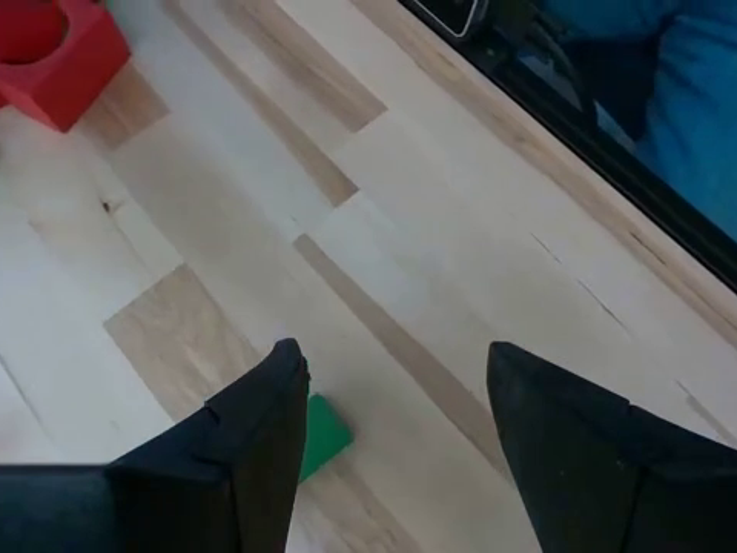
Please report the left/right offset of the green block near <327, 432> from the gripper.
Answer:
Left: 2.0 cm
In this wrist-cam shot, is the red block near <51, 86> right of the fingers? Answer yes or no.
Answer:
No
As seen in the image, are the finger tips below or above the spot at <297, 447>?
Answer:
Above
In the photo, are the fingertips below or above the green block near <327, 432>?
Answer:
Above
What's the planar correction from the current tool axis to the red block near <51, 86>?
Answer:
Left: 15.5 cm / up: 6.2 cm
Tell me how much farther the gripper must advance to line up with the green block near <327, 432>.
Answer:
6.9 cm
